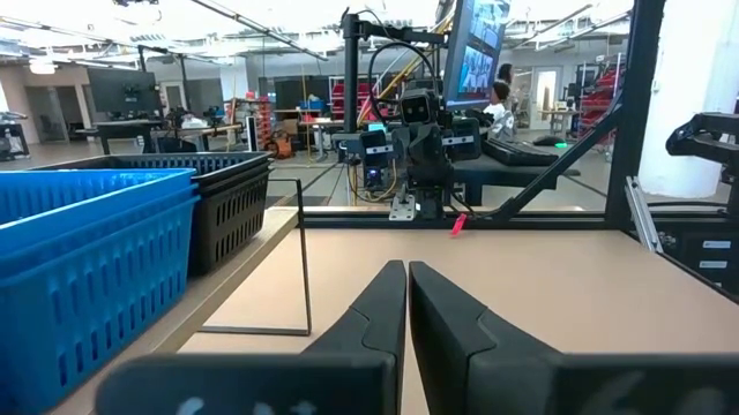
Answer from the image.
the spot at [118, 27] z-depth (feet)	14.3
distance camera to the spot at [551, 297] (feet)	1.6
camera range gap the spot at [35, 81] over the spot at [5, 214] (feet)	13.1
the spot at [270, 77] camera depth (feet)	15.3
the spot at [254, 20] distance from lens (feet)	14.6
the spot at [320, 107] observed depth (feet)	15.2
